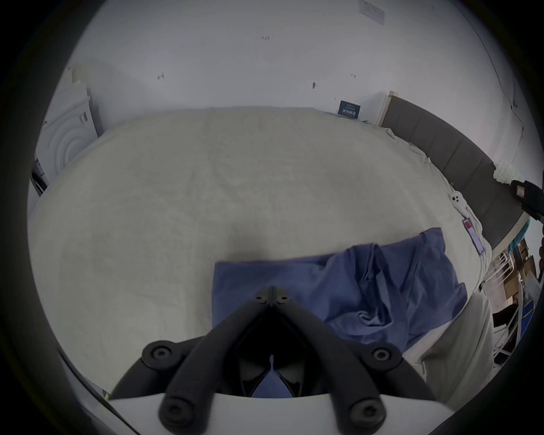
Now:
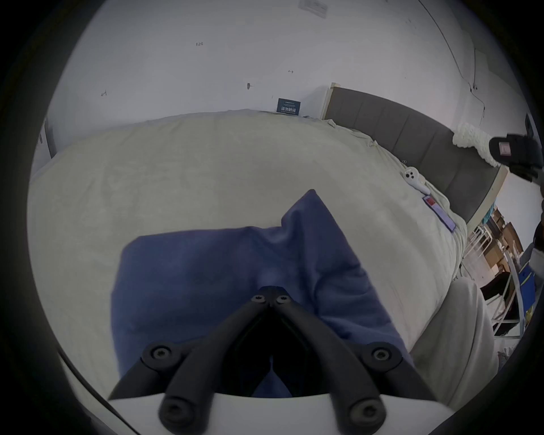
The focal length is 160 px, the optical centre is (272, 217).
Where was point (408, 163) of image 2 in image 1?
[455, 186]
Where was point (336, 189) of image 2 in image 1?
[410, 209]
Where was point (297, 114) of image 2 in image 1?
[356, 117]
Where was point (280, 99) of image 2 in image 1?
[342, 102]
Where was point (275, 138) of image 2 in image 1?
[357, 151]
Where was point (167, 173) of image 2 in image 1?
[289, 177]
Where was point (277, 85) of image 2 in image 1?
[339, 87]
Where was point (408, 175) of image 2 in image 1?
[454, 198]
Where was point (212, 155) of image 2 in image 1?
[320, 164]
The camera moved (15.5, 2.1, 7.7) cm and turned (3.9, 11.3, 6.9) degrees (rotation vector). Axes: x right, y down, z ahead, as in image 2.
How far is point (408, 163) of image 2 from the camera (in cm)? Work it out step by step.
Match in image 1: (455, 186)
Lens distortion: too large to triangulate
Depth ≈ 53.0 cm
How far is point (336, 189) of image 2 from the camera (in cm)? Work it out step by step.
Match in image 1: (410, 209)
Lens distortion: too large to triangulate
Depth ≈ 30.0 cm
